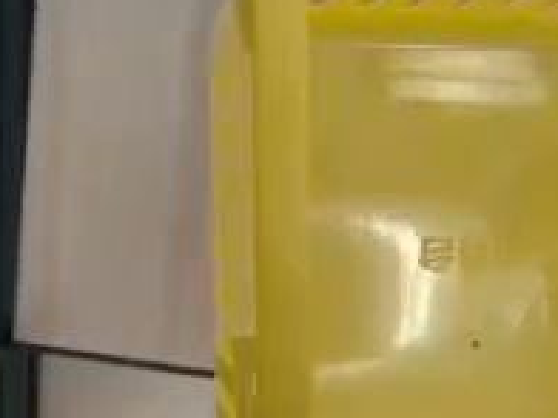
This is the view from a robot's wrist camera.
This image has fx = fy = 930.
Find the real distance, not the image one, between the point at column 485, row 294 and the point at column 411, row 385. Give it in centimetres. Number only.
2
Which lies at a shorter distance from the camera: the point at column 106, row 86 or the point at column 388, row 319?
point at column 388, row 319
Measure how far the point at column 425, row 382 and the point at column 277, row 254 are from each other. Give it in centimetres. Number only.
10
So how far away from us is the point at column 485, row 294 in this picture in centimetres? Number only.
18
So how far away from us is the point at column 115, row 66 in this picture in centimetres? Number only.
24
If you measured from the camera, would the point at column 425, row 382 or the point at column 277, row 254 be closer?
point at column 277, row 254
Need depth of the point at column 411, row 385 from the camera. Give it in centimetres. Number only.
17
